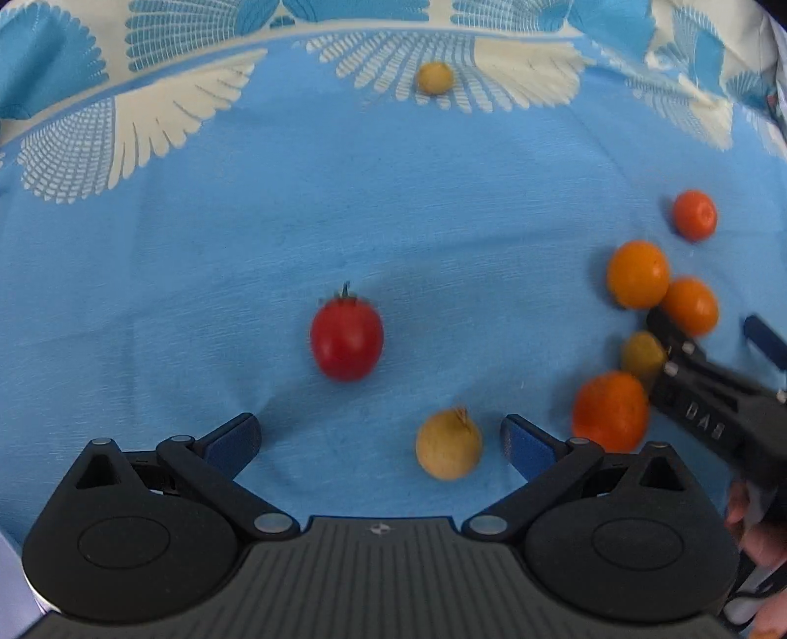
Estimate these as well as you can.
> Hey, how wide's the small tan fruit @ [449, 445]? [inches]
1.0 inches
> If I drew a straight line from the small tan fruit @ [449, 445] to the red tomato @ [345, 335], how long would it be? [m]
0.054 meters
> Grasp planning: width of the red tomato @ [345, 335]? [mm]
30 millimeters
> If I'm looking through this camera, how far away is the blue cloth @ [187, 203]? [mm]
173 millimeters
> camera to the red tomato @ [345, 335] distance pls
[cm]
13.2 centimeters
